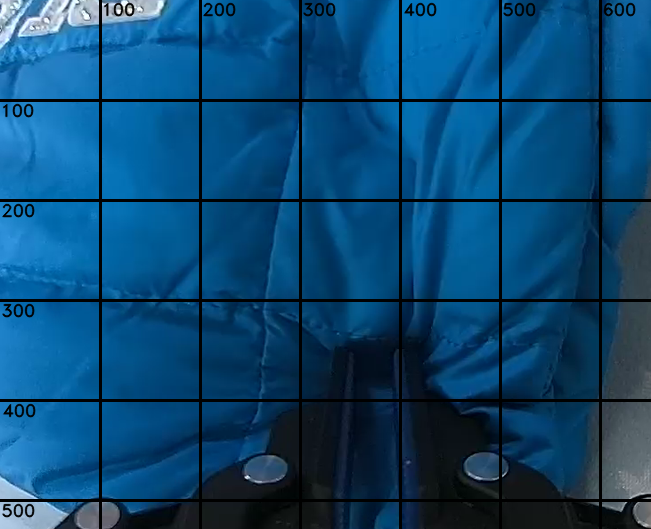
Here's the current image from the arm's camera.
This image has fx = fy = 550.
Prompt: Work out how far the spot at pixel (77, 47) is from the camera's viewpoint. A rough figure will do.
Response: 6 inches

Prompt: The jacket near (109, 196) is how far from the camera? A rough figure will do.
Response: 5 inches

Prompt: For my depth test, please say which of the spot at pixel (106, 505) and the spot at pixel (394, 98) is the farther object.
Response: the spot at pixel (394, 98)

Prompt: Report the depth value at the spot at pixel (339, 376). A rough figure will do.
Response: 4 inches

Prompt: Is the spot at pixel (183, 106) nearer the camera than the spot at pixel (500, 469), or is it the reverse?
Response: the spot at pixel (500, 469)

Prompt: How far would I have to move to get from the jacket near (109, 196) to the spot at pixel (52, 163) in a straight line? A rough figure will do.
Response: 1 inch

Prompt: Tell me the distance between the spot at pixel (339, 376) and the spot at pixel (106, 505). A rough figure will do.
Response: 2 inches

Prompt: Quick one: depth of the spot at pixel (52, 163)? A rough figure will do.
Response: 5 inches

